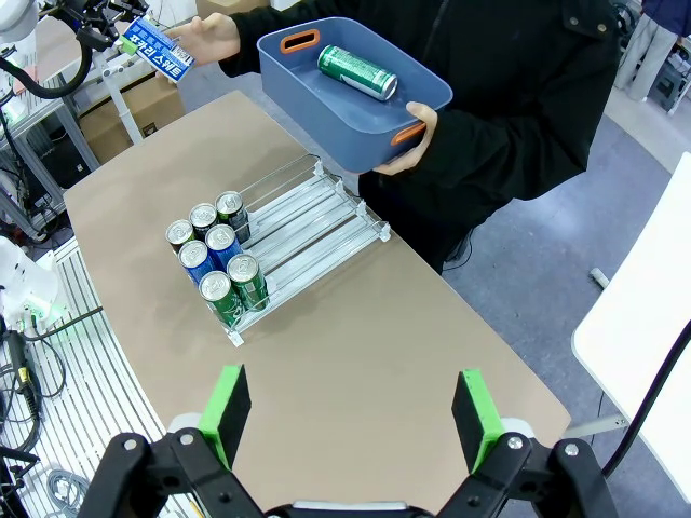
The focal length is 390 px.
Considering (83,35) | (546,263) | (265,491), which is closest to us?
(83,35)

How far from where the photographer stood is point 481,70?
55.4 centimetres

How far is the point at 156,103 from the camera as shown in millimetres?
1773

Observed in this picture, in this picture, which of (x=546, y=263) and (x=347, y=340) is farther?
(x=546, y=263)

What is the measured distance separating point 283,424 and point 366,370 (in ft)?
0.570

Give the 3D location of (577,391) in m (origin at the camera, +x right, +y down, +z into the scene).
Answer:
(1.065, 0.564, 1.498)

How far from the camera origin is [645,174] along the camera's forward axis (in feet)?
7.096

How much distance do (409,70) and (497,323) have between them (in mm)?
1358

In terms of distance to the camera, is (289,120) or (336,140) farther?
(289,120)

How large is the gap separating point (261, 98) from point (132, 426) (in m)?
2.114

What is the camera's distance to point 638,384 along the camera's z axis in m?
0.649

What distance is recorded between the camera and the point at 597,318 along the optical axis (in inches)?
28.44

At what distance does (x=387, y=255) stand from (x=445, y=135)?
314 mm

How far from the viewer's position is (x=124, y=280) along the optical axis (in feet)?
2.438

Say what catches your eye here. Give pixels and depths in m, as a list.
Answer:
- green can (356,71): 0.580 m

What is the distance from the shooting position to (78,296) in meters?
0.858

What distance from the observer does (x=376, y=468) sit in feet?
1.931

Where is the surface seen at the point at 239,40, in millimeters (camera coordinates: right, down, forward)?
(-188, -406, 591)
